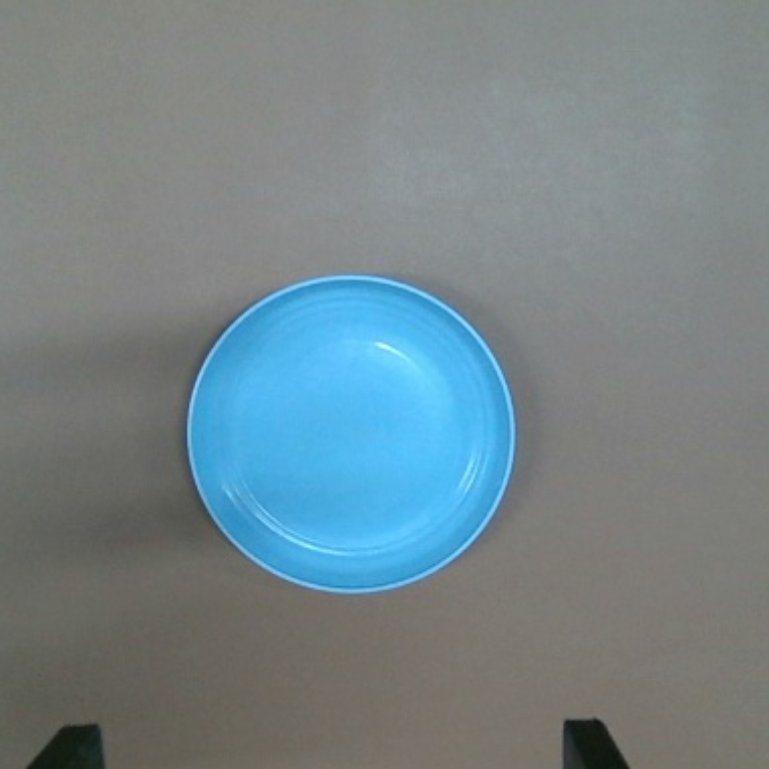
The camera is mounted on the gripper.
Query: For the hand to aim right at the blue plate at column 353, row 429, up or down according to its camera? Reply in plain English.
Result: To point straight at the blue plate at column 353, row 429, the robot's hand shifts in its camera picture up.
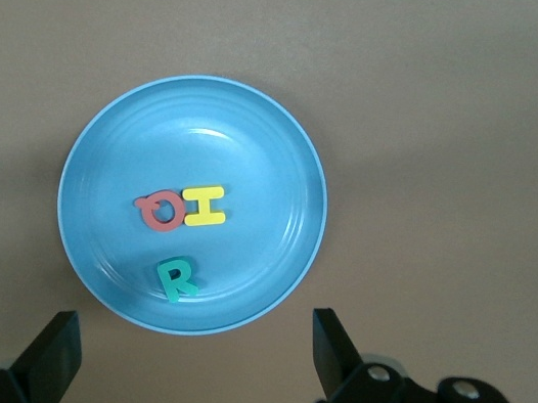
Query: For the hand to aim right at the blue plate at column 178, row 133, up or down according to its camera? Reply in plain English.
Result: To point straight at the blue plate at column 178, row 133, the robot's hand shifts in its camera picture up.
